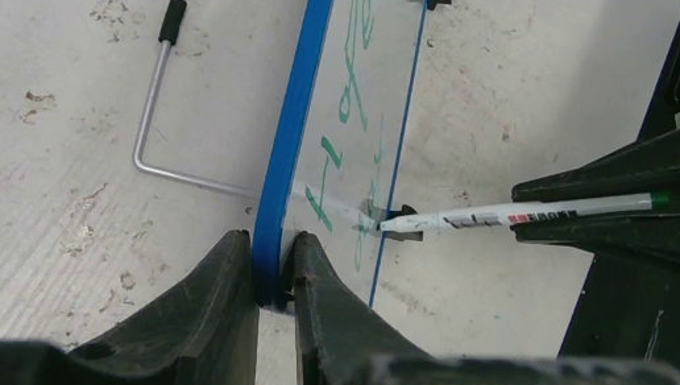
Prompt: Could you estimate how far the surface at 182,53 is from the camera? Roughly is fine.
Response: Around 32 cm

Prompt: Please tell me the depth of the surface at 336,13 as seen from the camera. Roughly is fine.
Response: Around 14 cm

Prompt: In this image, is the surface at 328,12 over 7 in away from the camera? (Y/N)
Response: N

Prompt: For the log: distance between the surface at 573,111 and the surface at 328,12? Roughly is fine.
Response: Around 34 cm

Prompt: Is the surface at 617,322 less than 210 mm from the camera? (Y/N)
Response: N

